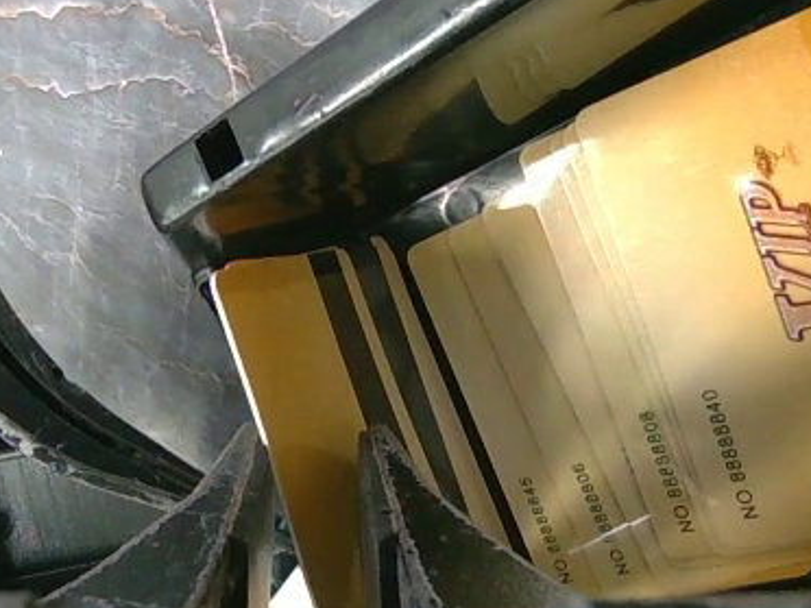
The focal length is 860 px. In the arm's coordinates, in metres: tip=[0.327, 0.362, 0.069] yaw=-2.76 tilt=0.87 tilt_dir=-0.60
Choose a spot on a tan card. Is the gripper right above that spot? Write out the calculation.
Tan card: pixel (805, 229)
Where the gripper would land: (313, 441)
Error right in the image ≈ 0.070 m
Error up in the image ≈ 0.038 m
Image right, in the arm's axes = (cos(yaw), sin(yaw)) = (cos(-2.76), sin(-2.76)) = (-0.928, -0.372)
Image up, in the arm's axes = (-sin(yaw), cos(yaw)) = (0.372, -0.928)
Move = error right × image right + error up × image up = 0.070 × (-0.928, -0.372) + 0.038 × (0.372, -0.928) = (-0.051, -0.061) m
New position = tip + move = (0.327, 0.362) + (-0.051, -0.061) = (0.276, 0.301) m
Length of the move = √((-0.051)² + (-0.061)²) = 0.080 m
Lined up (within 0.02 m)? 0.080 ≥ 0.02, so no
